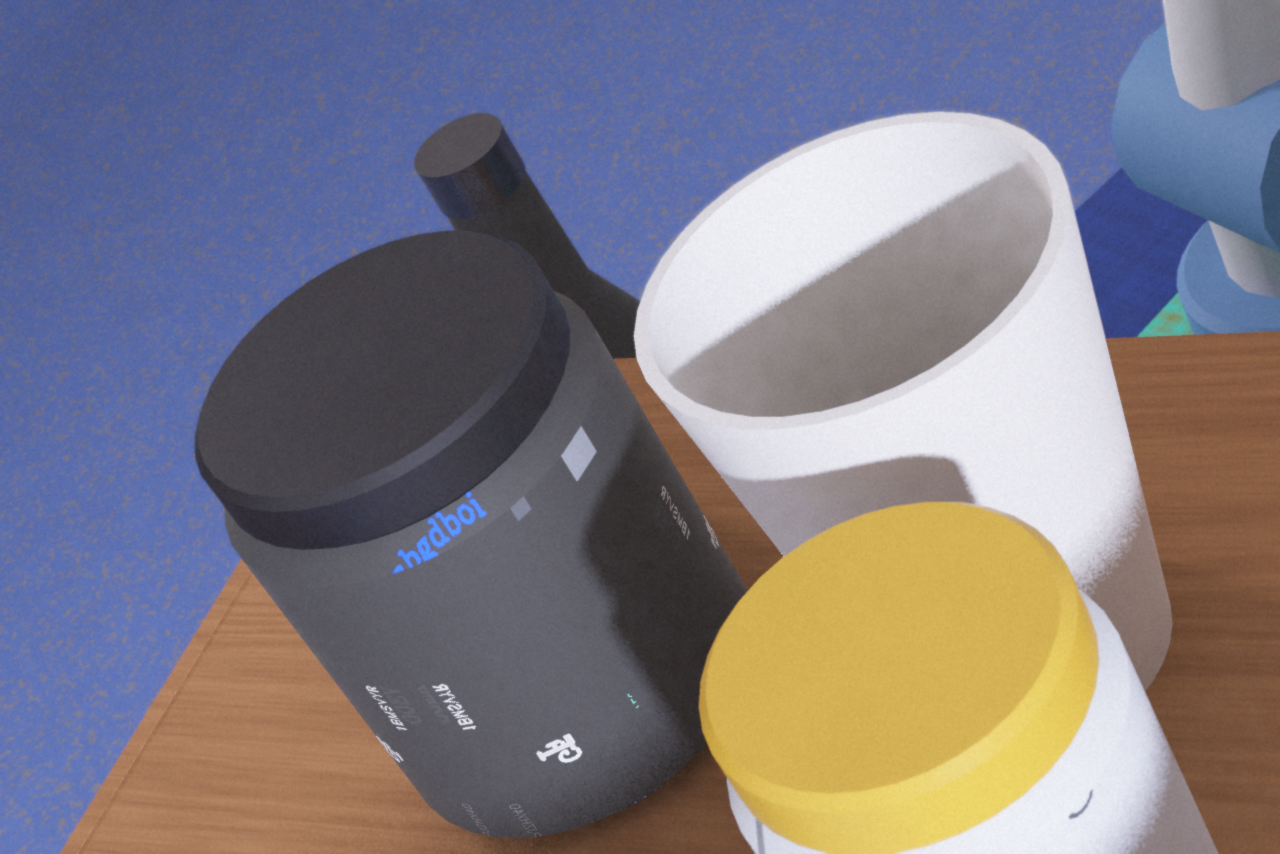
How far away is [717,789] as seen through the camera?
1.732 feet

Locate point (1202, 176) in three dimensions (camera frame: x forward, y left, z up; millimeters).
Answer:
(923, -208, 93)

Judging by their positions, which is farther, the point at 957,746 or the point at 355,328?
the point at 355,328

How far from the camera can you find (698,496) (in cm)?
59.9

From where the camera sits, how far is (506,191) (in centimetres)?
76.2

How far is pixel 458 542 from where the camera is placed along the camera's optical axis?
0.48 m

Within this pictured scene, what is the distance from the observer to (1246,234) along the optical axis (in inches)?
36.50

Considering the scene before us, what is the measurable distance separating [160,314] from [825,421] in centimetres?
262.3

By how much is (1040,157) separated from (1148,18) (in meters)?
2.18

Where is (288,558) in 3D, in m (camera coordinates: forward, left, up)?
(0.491, 0.069, -0.026)

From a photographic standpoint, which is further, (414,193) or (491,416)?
(414,193)

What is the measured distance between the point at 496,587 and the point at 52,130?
10.214ft

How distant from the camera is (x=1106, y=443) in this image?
0.46 metres

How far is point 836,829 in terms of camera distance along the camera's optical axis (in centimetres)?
37.3

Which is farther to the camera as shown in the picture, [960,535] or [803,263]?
[803,263]

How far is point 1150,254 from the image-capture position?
42.11 inches

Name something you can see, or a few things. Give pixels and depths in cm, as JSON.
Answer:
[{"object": "jar", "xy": [472, 530], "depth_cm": 47.8}]
